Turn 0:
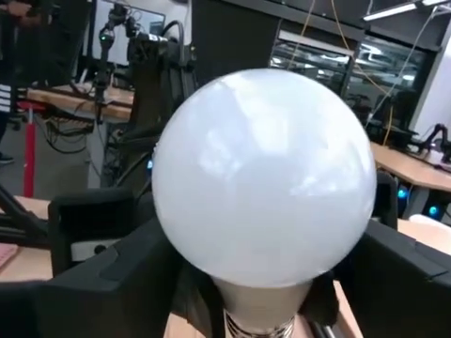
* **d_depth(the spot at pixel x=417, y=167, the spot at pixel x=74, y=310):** 2.57 m.
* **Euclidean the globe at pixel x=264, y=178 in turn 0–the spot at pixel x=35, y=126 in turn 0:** 2.16 m.
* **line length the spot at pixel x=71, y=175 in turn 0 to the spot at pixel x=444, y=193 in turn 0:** 3.03 m.
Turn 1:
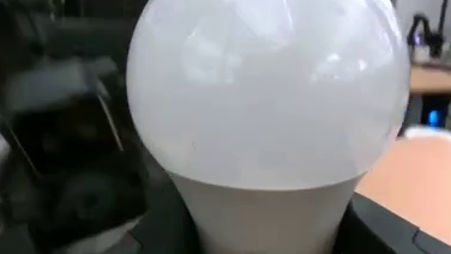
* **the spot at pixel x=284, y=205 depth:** 0.07 m.
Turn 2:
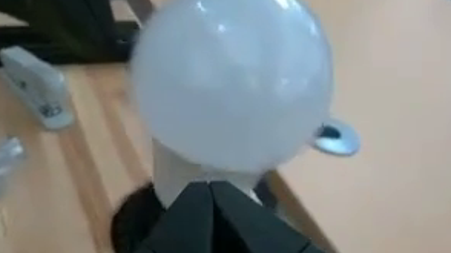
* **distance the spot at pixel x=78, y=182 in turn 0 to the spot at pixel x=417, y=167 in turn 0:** 2.80 m.
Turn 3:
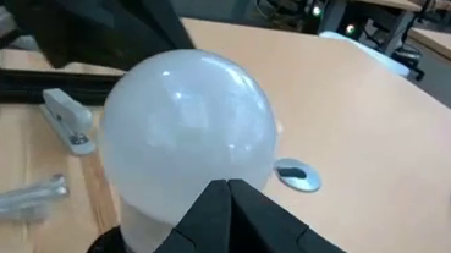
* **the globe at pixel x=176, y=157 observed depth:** 0.13 m.
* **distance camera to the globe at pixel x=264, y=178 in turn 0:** 0.06 m.
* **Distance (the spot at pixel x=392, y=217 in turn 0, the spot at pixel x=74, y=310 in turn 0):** 0.17 m.
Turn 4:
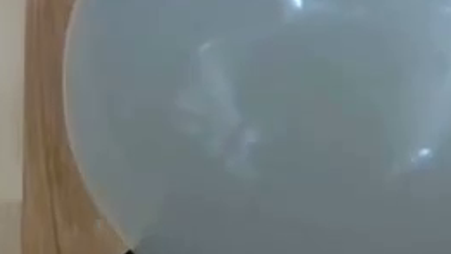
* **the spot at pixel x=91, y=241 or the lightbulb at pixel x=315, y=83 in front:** The lightbulb at pixel x=315, y=83.
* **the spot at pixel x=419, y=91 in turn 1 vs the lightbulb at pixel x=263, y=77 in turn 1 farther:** The spot at pixel x=419, y=91 in turn 1.
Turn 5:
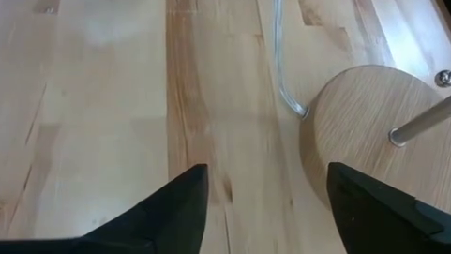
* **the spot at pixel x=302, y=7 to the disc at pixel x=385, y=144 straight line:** 0.17 m.
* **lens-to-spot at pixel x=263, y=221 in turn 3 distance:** 0.08 m.
